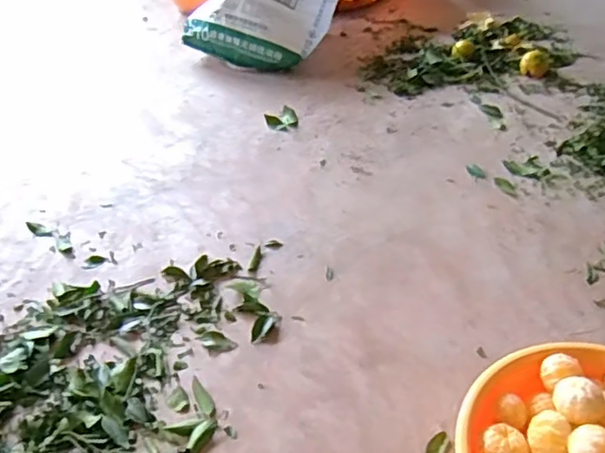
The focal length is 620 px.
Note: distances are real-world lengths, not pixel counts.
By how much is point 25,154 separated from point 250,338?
2.588 feet

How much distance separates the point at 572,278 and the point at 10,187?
1.128m

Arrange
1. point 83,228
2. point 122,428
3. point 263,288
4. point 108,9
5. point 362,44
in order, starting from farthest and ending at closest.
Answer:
point 108,9 > point 362,44 > point 83,228 > point 263,288 > point 122,428

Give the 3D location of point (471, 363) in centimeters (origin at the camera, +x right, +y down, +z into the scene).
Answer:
(24.9, 20.2, 93.6)

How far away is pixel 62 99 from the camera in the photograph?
5.339ft

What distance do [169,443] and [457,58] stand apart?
3.801 feet

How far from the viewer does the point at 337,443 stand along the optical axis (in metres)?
0.854

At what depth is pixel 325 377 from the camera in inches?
36.80

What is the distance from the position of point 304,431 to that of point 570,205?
68.1cm

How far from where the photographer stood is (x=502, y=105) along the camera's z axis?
4.777 ft

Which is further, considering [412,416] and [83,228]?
[83,228]

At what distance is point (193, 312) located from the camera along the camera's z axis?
3.390ft

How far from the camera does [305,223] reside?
118.5 centimetres

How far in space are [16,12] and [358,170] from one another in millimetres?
1498

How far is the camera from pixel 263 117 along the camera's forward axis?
4.823 feet

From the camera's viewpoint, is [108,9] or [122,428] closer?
[122,428]

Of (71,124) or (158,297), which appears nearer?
(158,297)

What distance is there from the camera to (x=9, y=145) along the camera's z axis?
146.6 centimetres

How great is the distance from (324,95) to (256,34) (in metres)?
0.252

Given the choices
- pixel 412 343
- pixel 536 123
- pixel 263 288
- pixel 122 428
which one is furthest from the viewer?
pixel 536 123

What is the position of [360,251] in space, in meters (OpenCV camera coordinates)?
(0.103, 0.044, 1.114)

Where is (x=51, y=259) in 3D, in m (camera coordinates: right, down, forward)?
(-0.472, 0.061, 1.149)

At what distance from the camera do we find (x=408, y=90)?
1532mm
